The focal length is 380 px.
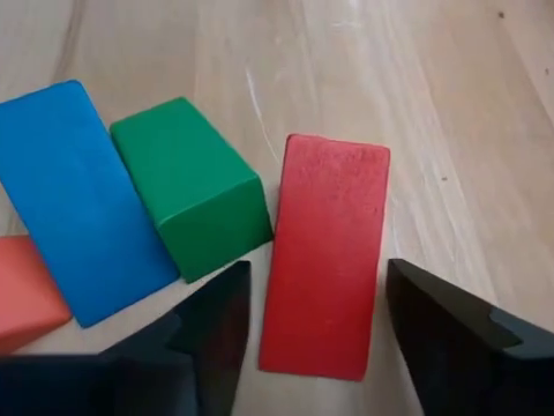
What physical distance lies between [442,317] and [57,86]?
0.11 meters

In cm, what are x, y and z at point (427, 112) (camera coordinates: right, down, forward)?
(5.6, -3.6, 13.9)

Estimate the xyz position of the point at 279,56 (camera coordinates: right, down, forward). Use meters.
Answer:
(0.001, -0.059, 0.146)

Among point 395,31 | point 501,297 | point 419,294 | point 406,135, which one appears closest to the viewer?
point 419,294

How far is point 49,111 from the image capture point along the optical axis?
9.9 cm

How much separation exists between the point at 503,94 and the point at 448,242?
0.07 metres

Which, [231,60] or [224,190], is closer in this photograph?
[224,190]

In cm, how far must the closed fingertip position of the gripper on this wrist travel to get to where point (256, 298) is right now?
2.0

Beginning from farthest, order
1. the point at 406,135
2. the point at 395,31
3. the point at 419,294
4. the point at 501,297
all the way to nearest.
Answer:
the point at 395,31 → the point at 406,135 → the point at 501,297 → the point at 419,294

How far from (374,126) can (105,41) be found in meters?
0.10

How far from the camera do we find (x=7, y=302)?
9.3 cm

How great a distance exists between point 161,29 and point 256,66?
41 mm

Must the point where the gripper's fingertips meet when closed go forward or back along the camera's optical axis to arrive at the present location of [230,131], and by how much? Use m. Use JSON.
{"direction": "forward", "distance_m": 0.019}

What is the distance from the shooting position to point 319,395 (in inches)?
3.74

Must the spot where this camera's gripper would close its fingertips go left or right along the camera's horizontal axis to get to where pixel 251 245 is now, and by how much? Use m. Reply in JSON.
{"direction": "left", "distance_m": 0.020}

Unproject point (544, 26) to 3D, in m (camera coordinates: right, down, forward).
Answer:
(0.121, -0.082, 0.167)

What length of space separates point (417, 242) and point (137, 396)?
0.10 m

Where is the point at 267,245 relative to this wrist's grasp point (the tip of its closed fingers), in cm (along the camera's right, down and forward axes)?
(-1.5, -0.8, 0.4)

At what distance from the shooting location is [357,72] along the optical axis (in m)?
0.14

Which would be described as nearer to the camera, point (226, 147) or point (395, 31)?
point (226, 147)

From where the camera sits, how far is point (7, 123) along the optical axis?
0.317 feet

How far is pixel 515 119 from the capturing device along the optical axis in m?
0.14

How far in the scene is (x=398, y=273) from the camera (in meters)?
0.10

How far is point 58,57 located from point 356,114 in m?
0.11

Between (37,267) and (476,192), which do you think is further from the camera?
(476,192)

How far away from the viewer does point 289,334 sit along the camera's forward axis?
0.10 meters

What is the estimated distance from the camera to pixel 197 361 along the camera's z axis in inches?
2.49
